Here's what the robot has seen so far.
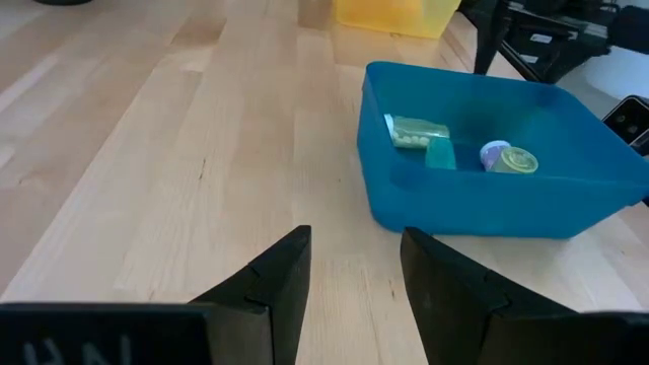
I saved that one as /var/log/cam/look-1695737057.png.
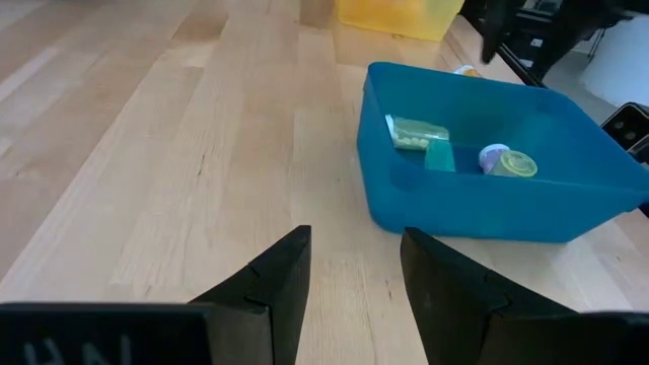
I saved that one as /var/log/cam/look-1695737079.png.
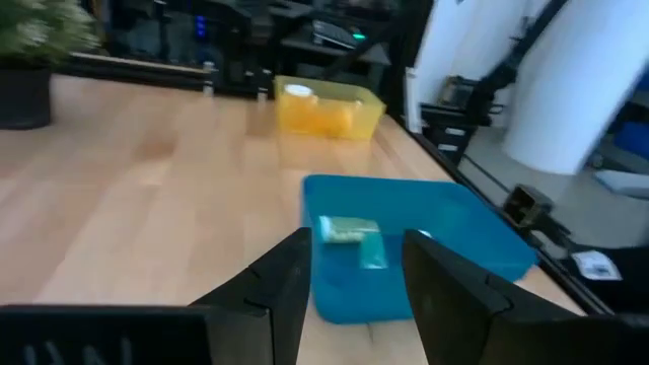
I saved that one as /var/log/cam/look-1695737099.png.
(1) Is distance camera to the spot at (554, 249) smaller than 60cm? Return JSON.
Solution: {"value": true}
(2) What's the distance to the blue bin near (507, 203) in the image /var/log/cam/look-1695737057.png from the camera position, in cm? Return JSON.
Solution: {"value_cm": 20.4}
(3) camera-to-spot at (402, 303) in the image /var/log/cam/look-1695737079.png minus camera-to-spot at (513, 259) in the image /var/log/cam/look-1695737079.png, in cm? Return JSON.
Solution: {"value_cm": -4.0}
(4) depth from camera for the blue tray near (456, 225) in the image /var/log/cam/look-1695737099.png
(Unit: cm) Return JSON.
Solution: {"value_cm": 35.9}
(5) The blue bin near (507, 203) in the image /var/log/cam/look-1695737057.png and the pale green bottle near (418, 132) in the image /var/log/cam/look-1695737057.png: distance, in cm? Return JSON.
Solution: {"value_cm": 10.3}
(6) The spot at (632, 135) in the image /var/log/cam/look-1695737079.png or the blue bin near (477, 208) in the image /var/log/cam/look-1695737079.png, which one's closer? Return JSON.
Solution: {"value": "blue bin near (477, 208) in the image /var/log/cam/look-1695737079.png"}
